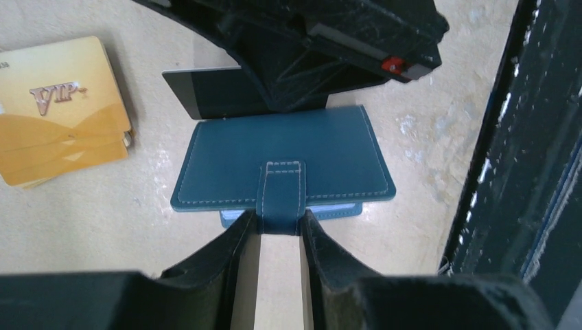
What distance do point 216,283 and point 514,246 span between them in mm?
255

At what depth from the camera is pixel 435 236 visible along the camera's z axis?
23.1 centimetres

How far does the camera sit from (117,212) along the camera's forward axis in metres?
0.21

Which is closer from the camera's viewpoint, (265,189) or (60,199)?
(265,189)

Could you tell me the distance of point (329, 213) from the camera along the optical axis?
0.16m

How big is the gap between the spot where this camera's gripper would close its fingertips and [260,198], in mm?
21

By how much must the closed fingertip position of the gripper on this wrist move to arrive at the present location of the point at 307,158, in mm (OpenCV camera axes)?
(14, -29, 2)

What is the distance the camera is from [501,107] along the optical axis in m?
0.20

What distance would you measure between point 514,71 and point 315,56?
156 millimetres

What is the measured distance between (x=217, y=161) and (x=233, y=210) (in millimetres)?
29

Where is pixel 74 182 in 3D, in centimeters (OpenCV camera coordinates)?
(-15.6, 1.0, 20.5)

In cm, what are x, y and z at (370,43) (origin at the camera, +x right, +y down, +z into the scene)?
(2.1, -3.4, 8.0)

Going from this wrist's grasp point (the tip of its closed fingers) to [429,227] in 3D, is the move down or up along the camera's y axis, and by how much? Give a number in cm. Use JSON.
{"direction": "down", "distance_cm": 2.3}

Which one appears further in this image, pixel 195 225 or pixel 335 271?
pixel 195 225

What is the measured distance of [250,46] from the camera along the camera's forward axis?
0.11m

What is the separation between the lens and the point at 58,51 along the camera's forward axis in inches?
6.52

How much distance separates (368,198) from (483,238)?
150 mm

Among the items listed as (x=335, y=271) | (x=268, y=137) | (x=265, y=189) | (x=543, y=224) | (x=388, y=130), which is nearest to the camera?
(x=335, y=271)

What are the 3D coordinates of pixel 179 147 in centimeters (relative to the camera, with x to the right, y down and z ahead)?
(-7.9, -1.4, 20.0)

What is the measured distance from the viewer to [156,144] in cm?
19.8

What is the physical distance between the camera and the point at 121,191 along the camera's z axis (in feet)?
0.68

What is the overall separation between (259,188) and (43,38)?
0.17 m

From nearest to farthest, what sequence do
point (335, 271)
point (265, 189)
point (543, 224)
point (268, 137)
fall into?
point (335, 271), point (265, 189), point (268, 137), point (543, 224)

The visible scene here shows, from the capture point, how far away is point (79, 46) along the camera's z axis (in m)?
0.17

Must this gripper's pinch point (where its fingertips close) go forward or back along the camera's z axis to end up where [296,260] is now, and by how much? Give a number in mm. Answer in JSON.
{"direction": "forward", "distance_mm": 85}

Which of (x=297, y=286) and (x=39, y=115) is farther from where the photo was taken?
(x=297, y=286)

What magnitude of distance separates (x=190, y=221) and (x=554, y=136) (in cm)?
26.5
